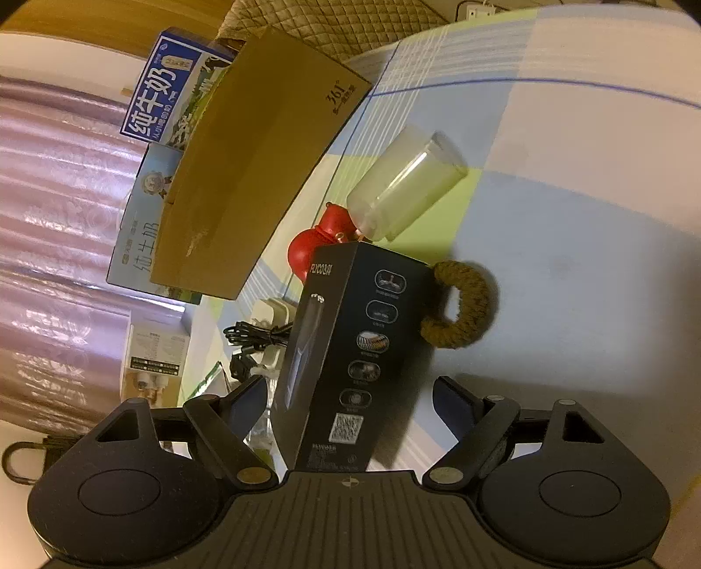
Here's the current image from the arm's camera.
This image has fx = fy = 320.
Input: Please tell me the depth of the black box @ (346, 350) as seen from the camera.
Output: Around 0.154 m.
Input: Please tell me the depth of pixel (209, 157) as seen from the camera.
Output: Around 0.285 m.
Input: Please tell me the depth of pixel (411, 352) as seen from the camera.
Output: Around 0.186 m.
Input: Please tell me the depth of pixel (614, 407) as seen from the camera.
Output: Around 0.094 m.
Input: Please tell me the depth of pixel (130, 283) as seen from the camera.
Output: Around 0.507 m.
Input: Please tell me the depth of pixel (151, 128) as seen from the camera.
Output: Around 0.475 m.
